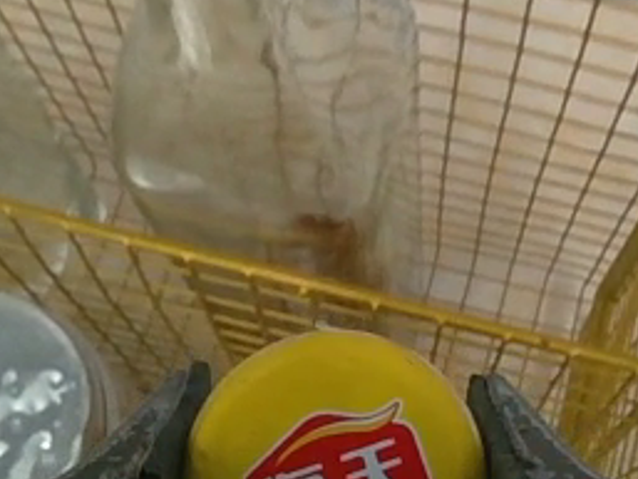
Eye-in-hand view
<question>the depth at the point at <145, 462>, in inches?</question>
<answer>4.2 in</answer>
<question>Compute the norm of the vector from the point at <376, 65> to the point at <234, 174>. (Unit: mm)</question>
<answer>34 mm</answer>
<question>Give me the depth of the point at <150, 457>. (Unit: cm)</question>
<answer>11.0 cm</answer>
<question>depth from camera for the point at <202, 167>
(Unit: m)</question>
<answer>0.201 m</answer>
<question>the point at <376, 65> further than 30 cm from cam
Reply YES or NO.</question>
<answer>NO</answer>
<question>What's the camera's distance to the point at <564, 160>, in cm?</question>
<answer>42.9 cm</answer>
